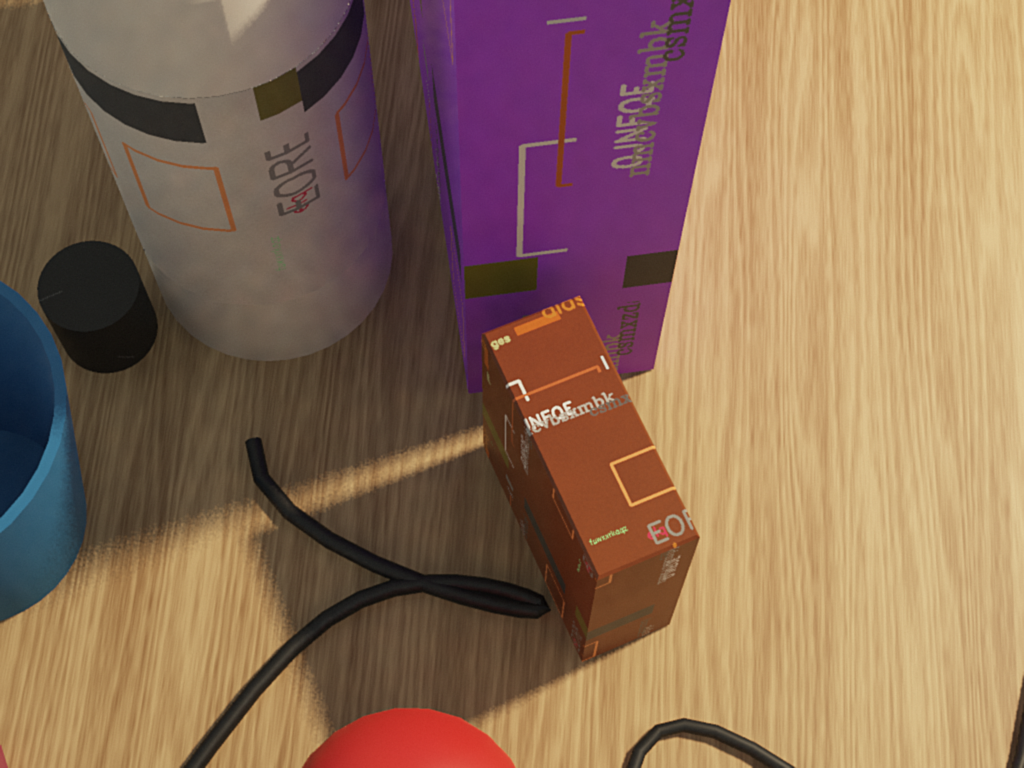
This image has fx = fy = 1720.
i need the depth for the cap seen at (98,306)
I need it in inches. The camera's distance to the cap seen at (98,306) comes out to 20.1 inches.
I want to know how far point (817,175) is from the camera. I need it in inches. In this image, the depth of point (817,175) is roughly 22.2 inches.
need distance the box seen at (583,478) to the cap seen at (98,306)
I need it in inches. The Euclidean distance from the box seen at (583,478) to the cap seen at (98,306) measures 6.5 inches.
How far away does point (612,139) sit from the point where this was shot (inches)? The range from the camera to point (612,139) is 15.9 inches.
Looking at this photo, what's the depth of the box seen at (583,478) (inches)? The depth of the box seen at (583,478) is 17.1 inches.
Could you check if point (262,604) is closer to the camera than 13 inches? Write 1 for yes and 0 for no. 0
